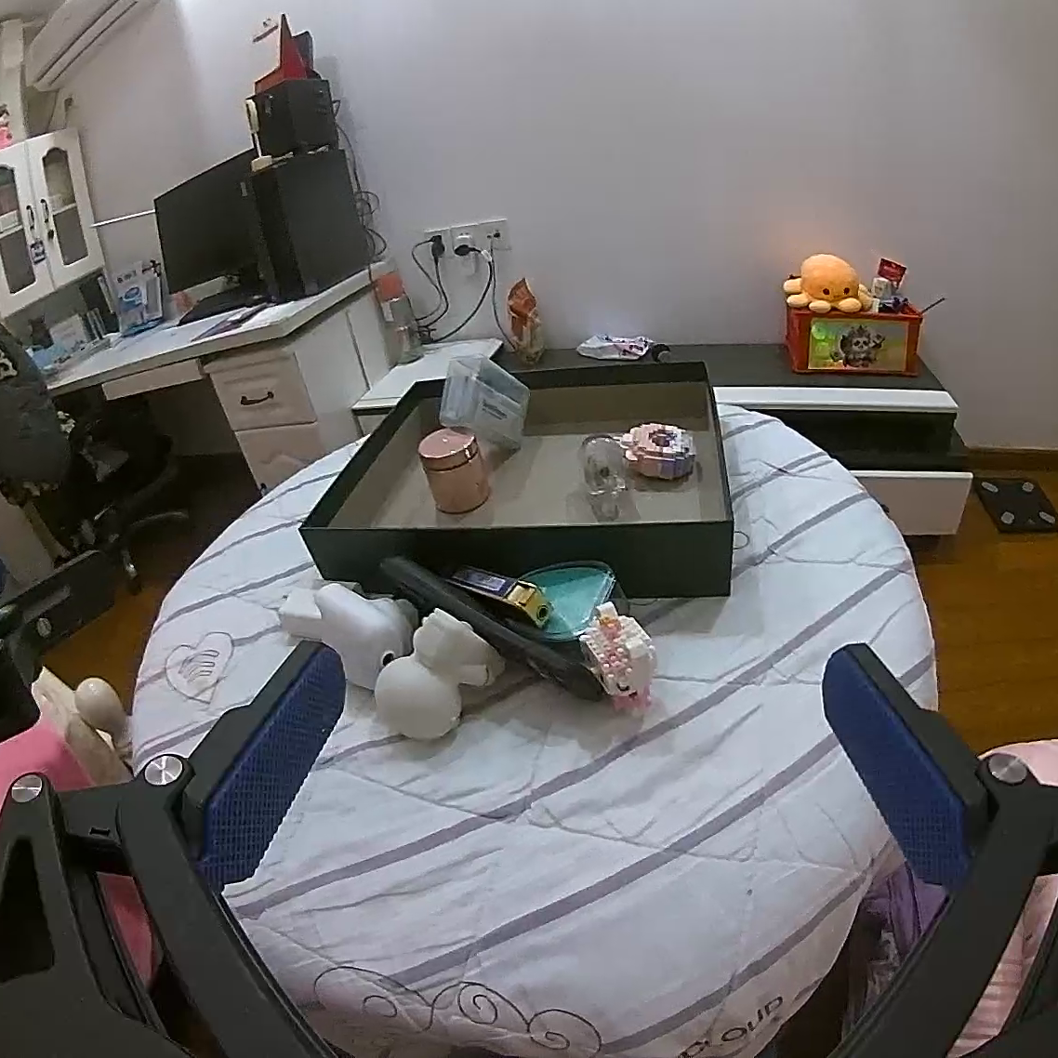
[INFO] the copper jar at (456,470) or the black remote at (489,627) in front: black remote
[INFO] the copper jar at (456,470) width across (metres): 0.047
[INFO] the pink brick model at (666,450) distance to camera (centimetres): 42.8
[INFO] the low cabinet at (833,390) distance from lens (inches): 47.4
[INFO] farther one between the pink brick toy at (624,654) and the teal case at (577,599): teal case
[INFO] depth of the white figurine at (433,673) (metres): 0.270
